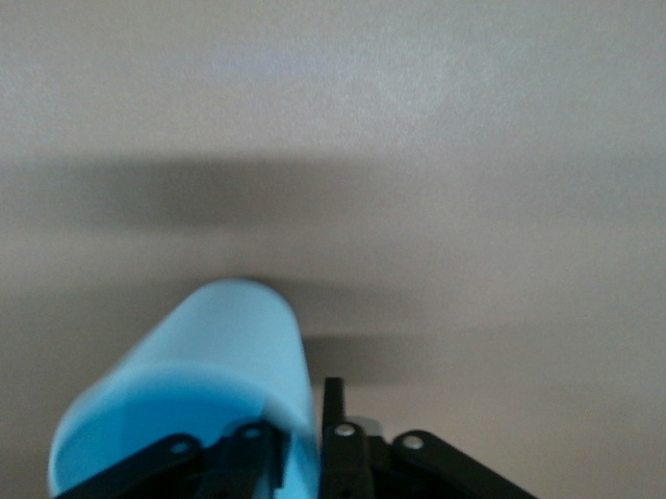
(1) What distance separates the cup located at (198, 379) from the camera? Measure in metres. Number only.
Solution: 0.115
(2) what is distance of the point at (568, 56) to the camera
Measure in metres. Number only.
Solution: 0.161
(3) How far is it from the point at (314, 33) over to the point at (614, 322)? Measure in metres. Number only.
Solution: 0.192
